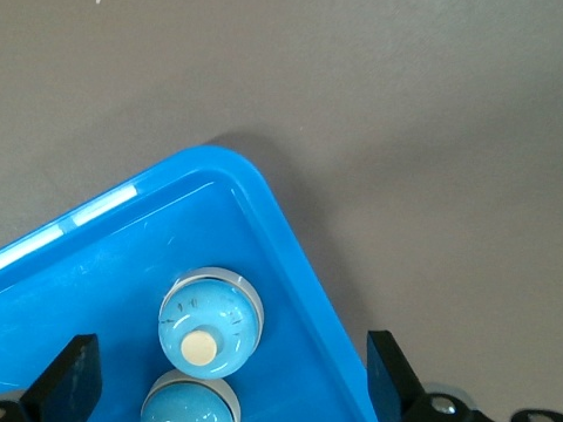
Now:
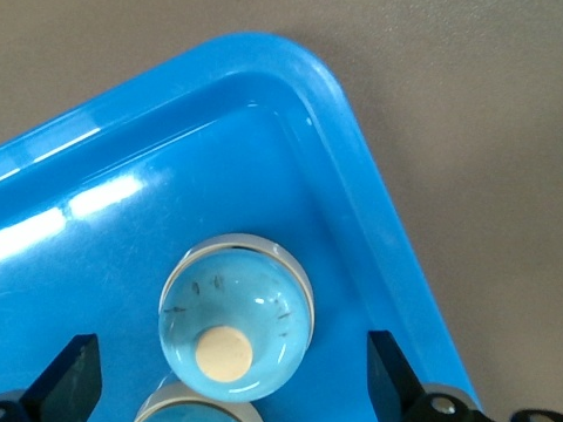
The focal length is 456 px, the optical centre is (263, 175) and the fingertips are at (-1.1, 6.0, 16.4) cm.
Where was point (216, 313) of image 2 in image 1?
[193, 323]
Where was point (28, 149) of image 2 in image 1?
[67, 223]
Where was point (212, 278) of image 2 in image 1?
[190, 300]
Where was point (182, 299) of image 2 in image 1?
[171, 314]
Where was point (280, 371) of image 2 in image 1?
[238, 357]
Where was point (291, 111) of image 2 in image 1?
[237, 189]
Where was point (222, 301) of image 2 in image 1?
[197, 315]
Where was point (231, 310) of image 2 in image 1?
[202, 320]
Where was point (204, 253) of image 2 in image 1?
[186, 282]
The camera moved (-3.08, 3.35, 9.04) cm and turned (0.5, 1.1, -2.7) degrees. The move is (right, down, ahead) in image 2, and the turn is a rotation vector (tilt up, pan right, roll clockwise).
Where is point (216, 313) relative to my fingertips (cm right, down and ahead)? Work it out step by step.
Same point in image 1: (193, 323)
Lens distortion: small
With the camera's turn undone = (193, 323) rotated by (-0.5, -1.1, 2.7) degrees = (177, 324)
Disparity in x = 177 - 216 = -39 px
Pixels from centre = 177 - 263 = -86 px
Depth = (focal length * move right - pixels from centre * move ahead) / disparity = (456 * (-3.08) - (-86) * 9.04) / (-39) = (-1404.48 - (-777.44)) / (-39) = -627.04 / (-39) = 16.1 cm
Right of the camera = (x - centre x) * depth / focal length = (216 - 263) * 16.1 / 456 = -1.7 cm
Down from the camera = (y - centre y) * depth / focal length = (313 - 175) * 16.1 / 456 = 4.9 cm
Offset = (right, down, depth) - fingertips = (-1.7, 4.9, 16.1) - (-1.1, 6.0, 16.4) = (-0.6, -1.1, -0.3) cm
Between the fingers? maybe
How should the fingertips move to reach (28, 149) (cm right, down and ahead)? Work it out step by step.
Same point in image 1: (67, 223)
Lens distortion: small
With the camera's turn undone = (67, 223) rotated by (-0.5, -1.1, 2.7) degrees = (54, 218)
Disparity in y = 218 - 149 = 69 px
Pixels from centre = 218 - 175 = 43 px
Depth = (focal length * move down - pixels from centre * move ahead) / disparity = (456 * 3.35 - 43 * 9.04) / 69 = (1527.6 - 388.72) / 69 = 1138.88 / 69 = 16.5 cm
Right of the camera = (x - centre x) * depth / focal length = (28 - 263) * 16.5 / 456 = -8.5 cm
Down from the camera = (y - centre y) * depth / focal length = (149 - 175) * 16.5 / 456 = -0.9 cm
Offset = (right, down, depth) - fingertips = (-8.5, -0.9, 16.5) - (-1.1, 6.0, 16.4) = (-7.4, -6.9, 0.1) cm
Between the fingers? no
